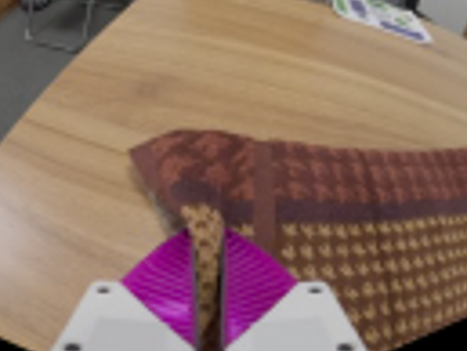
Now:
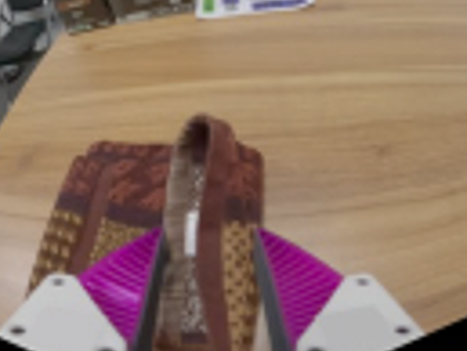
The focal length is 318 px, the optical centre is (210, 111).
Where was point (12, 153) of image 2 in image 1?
[122, 74]
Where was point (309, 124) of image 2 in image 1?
[449, 145]
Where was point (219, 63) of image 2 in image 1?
[368, 63]
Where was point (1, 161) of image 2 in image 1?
[102, 78]
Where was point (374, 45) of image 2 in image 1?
out of view
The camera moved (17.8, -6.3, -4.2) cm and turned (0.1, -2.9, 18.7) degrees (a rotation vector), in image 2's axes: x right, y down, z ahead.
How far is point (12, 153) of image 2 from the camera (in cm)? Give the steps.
In image 1: (122, 74)
Lens distortion: too large to triangulate
Depth: about 35.1 cm
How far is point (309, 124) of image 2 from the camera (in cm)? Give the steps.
In image 1: (449, 145)
Lens distortion: too large to triangulate
Depth: about 30.2 cm
